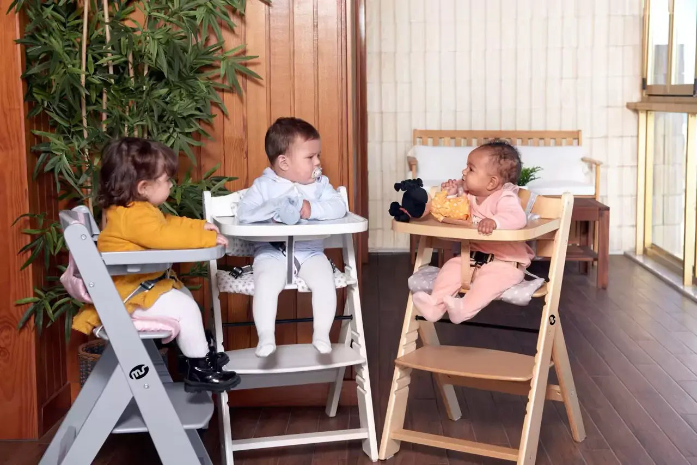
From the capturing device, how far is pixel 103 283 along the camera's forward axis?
2008 mm

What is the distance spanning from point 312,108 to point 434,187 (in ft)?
1.72

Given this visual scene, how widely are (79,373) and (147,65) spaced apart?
1158 millimetres

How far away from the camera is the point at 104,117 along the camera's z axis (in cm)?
282

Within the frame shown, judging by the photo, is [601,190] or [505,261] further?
[601,190]

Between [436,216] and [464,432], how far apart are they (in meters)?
0.86

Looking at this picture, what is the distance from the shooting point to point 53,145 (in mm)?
2691

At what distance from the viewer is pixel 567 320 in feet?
14.3

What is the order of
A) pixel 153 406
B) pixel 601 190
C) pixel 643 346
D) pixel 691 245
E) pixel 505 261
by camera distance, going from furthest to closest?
pixel 601 190 > pixel 691 245 > pixel 643 346 > pixel 505 261 > pixel 153 406

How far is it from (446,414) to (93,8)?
6.16 ft

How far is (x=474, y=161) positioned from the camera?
260 centimetres

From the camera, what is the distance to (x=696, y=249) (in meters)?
4.98

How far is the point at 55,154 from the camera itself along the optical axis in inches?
107

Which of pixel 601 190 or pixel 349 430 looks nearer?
pixel 349 430

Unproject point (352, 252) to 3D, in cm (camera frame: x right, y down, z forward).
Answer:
(1, 6, 271)

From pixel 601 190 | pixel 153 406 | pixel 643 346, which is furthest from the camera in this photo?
pixel 601 190

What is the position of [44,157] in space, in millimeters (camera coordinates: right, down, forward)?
(-1009, -247, 2725)

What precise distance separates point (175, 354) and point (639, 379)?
188 cm

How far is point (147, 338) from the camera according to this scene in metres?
2.15

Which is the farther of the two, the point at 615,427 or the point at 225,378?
the point at 615,427

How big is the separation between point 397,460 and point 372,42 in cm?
435

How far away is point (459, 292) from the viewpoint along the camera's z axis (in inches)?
101

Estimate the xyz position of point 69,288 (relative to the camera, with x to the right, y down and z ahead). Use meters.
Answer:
(-0.73, 0.15, 2.15)
